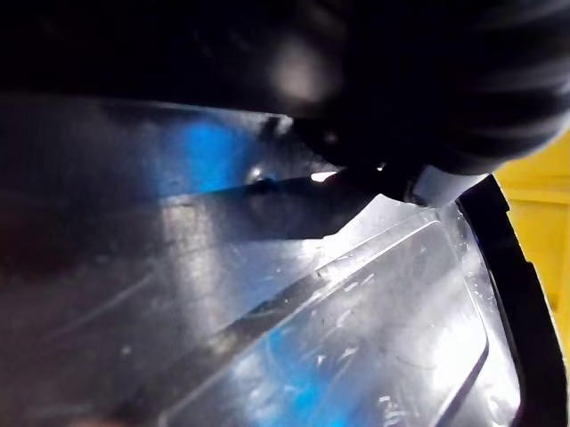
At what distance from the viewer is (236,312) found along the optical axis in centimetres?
7.0

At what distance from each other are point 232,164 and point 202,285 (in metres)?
0.030

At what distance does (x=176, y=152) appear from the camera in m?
0.061

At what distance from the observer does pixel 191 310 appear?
63 millimetres

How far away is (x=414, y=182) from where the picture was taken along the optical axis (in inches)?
2.67

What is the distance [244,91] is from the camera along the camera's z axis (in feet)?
0.198

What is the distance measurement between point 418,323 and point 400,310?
11 mm

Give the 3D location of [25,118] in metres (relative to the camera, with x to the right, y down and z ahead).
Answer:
(-0.043, -0.018, 0.045)

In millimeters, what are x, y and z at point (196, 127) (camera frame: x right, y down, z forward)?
(-21, -23, 62)

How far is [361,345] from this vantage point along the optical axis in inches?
3.72

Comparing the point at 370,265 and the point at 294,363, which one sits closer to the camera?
the point at 294,363

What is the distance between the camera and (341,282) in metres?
0.093

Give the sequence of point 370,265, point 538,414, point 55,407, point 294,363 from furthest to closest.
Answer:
point 538,414, point 370,265, point 294,363, point 55,407

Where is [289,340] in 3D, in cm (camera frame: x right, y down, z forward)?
(-0.1, 3.0, 7.5)

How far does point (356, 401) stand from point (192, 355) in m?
0.053

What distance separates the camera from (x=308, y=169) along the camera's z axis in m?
0.081

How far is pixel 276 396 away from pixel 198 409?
2.0 centimetres

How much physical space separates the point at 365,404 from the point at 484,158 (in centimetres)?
7.6

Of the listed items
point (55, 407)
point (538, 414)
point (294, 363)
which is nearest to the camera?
point (55, 407)

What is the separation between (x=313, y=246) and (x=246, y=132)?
3.9cm

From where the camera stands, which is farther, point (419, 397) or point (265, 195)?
point (419, 397)

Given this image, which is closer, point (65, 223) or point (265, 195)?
point (65, 223)

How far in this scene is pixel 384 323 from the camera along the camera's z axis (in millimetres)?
106
